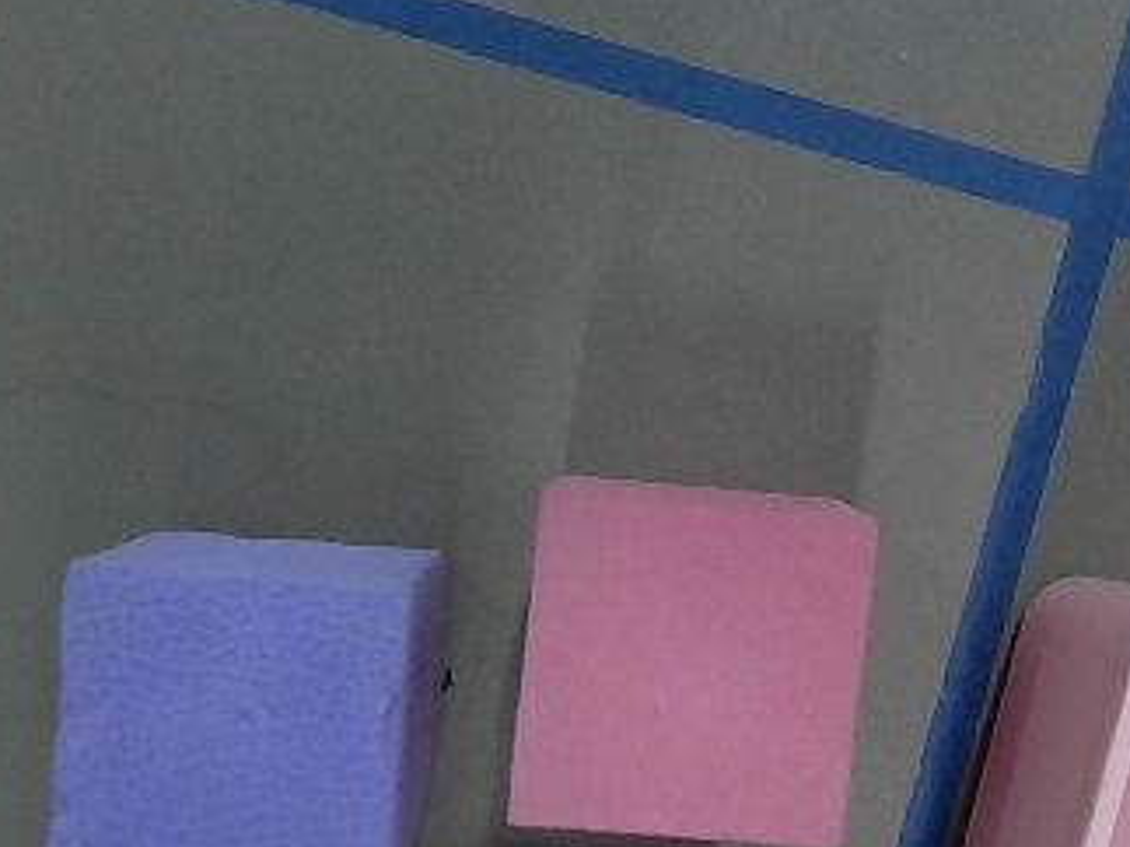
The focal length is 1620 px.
Do you know how wide the pink cube at 694,614 is? ~5.9 centimetres
Depth reading at the purple cube at 253,684? ~27.8 centimetres
Give me the range from the camera to the pink cube at 694,614. ~28.3 centimetres
